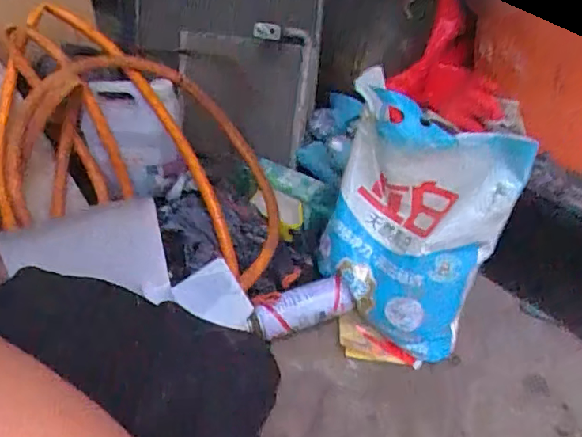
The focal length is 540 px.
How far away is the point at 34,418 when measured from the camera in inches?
7.93

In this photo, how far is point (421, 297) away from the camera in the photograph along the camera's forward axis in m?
0.780

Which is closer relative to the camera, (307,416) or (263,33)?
(307,416)

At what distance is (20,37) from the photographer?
0.908 metres

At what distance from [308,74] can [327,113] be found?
0.086 metres

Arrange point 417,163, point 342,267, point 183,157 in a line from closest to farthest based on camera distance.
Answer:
point 417,163, point 342,267, point 183,157

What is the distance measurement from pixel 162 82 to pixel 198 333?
0.651 metres

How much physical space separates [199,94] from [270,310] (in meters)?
0.406

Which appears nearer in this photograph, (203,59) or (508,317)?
(508,317)

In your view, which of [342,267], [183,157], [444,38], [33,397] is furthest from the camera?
[444,38]

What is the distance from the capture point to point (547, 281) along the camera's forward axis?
890mm

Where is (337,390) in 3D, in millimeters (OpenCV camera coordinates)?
(68, 253, 799)

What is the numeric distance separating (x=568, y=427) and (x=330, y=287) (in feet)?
1.256

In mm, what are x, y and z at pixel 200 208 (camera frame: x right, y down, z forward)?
(-146, -16, 876)

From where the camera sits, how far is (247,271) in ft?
2.725

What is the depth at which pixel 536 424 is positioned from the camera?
75.6 centimetres

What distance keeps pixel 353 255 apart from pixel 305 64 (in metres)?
0.385

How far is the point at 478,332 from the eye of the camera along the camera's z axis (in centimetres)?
87.7

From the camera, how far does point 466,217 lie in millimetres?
725

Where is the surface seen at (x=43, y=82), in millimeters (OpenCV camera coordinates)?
(-411, -225, 904)

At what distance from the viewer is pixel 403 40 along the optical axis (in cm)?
114.4

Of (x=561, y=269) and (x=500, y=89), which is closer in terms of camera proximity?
(x=561, y=269)

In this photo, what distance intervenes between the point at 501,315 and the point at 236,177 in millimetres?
567
